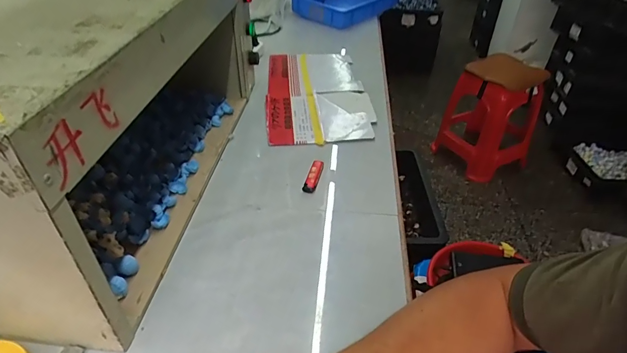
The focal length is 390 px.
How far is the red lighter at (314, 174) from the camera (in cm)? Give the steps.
Edges: (320, 160), (307, 193)
Physical size ≈ 5.9 cm
Apparent size = √((320 − 307)² + (193 − 160)²) = 35 px
Distance = focal length × physical size / apparent size = 390 × 5.9 / 35 = 65.7 cm
